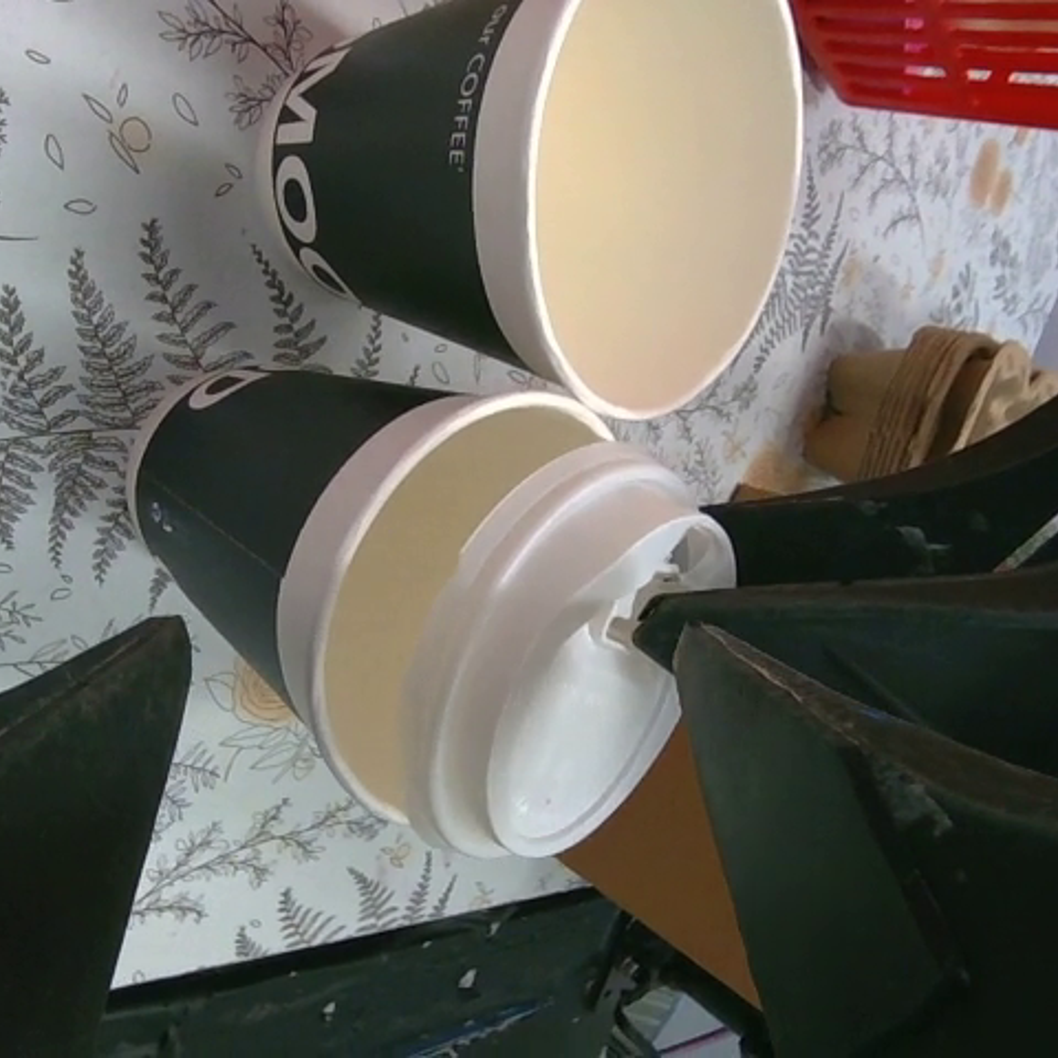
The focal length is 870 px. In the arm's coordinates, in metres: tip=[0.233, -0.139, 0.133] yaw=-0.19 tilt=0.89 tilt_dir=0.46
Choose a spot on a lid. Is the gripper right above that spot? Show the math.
Lid: at (538, 717)
Spot straight below the gripper: (433, 641)
Gap right in the image ≈ 0.017 m
Gap up in the image ≈ -0.019 m
Image right, in the arm's axes = (cos(yaw), sin(yaw)) = (cos(-0.19), sin(-0.19)) = (0.982, -0.189)
Image up, in the arm's axes = (-sin(yaw), cos(yaw)) = (0.189, 0.982)
Move = gap right × image right + gap up × image up = 0.017 × (0.982, -0.189) + (-0.019) × (0.189, 0.982) = (0.013, -0.022) m
New position = tip + move = (0.233, -0.139) + (0.013, -0.022) = (0.246, -0.161) m
Length of the move = √(0.013² + (-0.022)²) = 0.026 m
Lined up (within 0.02 m)? 0.026 ≥ 0.02, so no
